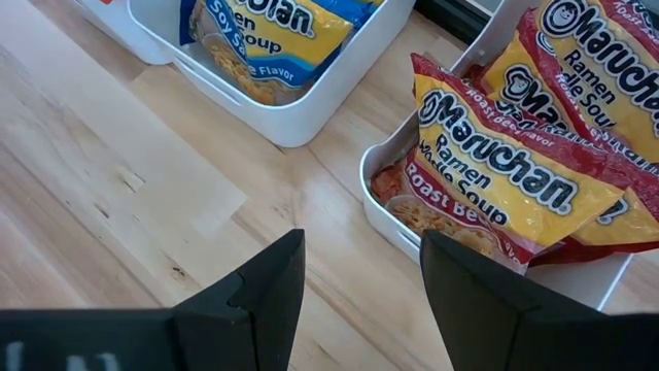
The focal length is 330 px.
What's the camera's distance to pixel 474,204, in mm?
Roughly 163 mm from the viewpoint.
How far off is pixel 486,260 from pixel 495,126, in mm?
Somewhere around 105 mm.
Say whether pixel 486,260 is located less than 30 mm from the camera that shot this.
Nope.
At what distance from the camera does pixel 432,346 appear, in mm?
I'd say 227 mm.
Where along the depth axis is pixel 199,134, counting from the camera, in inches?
It's about 10.8 in away.
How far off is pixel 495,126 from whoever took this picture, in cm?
16.5 cm or so.
